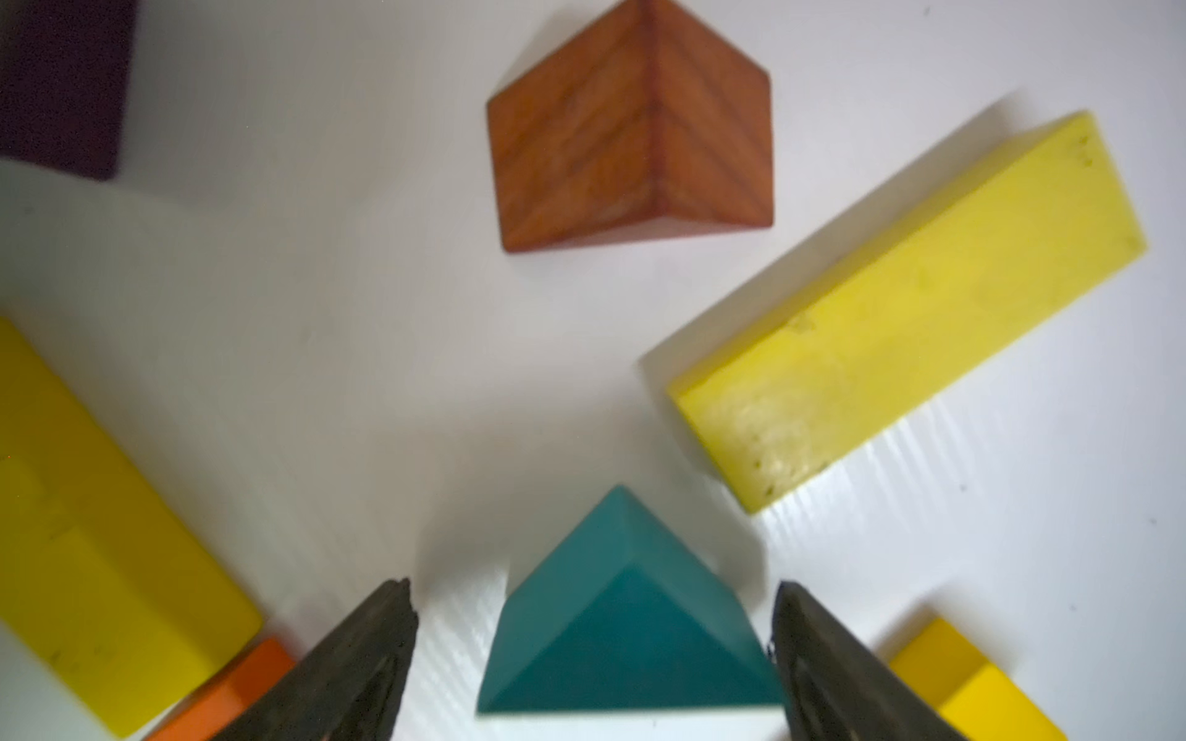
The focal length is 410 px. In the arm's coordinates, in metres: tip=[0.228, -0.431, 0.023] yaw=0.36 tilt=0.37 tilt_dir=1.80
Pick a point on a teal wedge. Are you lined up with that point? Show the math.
Teal wedge: pixel (628, 634)
Going straight down, the gripper lands at: (592, 603)
Error right in the picture ≈ 0.005 m
Error up in the picture ≈ 0.010 m (measured parallel to the ground, though from here the point appears below the landing spot)
Picture right, in the arm's axes = (cos(yaw), sin(yaw)) = (cos(0.36), sin(0.36)) = (0.936, 0.352)
Picture up, in the arm's axes = (-sin(yaw), cos(yaw)) = (-0.352, 0.936)
Move = error right × picture right + error up × picture up = 0.005 × (0.936, 0.352) + 0.010 × (-0.352, 0.936) = (0.001, 0.011) m
Target = tip + move = (0.228, -0.431) + (0.001, 0.011) = (0.229, -0.420) m
Distance to move = √(0.001² + 0.011²) = 0.011 m
Lined up (within 0.02 m)? 0.011 < 0.02, so yes
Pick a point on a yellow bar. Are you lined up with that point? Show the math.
Yellow bar: pixel (912, 307)
Going straight down, the gripper lands at: (592, 603)
Error right in the picture ≈ 0.061 m
Error up in the picture ≈ 0.063 m
Picture right, in the arm's axes = (cos(yaw), sin(yaw)) = (cos(0.36), sin(0.36)) = (0.936, 0.352)
Picture up, in the arm's axes = (-sin(yaw), cos(yaw)) = (-0.352, 0.936)
Move = error right × picture right + error up × picture up = 0.061 × (0.936, 0.352) + 0.063 × (-0.352, 0.936) = (0.035, 0.080) m
Target = tip + move = (0.228, -0.431) + (0.035, 0.080) = (0.263, -0.351) m
Distance to move = √(0.035² + 0.080²) = 0.087 m
Lined up (within 0.02 m)? 0.087 ≥ 0.02, so no
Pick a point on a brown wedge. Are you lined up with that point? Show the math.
Brown wedge: pixel (628, 128)
Going straight down, the gripper lands at: (592, 603)
Error right in the picture ≈ 0.006 m
Error up in the picture ≈ 0.089 m
Picture right, in the arm's axes = (cos(yaw), sin(yaw)) = (cos(0.36), sin(0.36)) = (0.936, 0.352)
Picture up, in the arm's axes = (-sin(yaw), cos(yaw)) = (-0.352, 0.936)
Move = error right × picture right + error up × picture up = 0.006 × (0.936, 0.352) + 0.089 × (-0.352, 0.936) = (-0.026, 0.085) m
Target = tip + move = (0.228, -0.431) + (-0.026, 0.085) = (0.202, -0.346) m
Distance to move = √((-0.026)² + 0.085²) = 0.089 m
Lined up (within 0.02 m)? 0.089 ≥ 0.02, so no
